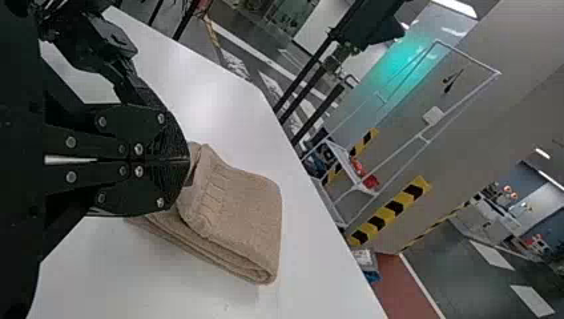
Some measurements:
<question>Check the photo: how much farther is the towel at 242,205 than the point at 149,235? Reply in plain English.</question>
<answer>Roughly 0.09 meters farther from the camera.</answer>
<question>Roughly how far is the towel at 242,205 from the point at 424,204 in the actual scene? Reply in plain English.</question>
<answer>About 2.19 meters, straight-line.</answer>
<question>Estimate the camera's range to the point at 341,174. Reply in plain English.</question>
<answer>2.63 meters.</answer>
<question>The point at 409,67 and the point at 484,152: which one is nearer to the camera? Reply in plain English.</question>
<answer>The point at 484,152 is closest.</answer>
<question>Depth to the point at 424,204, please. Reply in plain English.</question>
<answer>About 2.27 meters.</answer>
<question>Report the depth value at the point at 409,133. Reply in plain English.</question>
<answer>Somewhere near 2.27 meters.</answer>
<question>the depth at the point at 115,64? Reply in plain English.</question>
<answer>Approximately 0.39 meters.</answer>
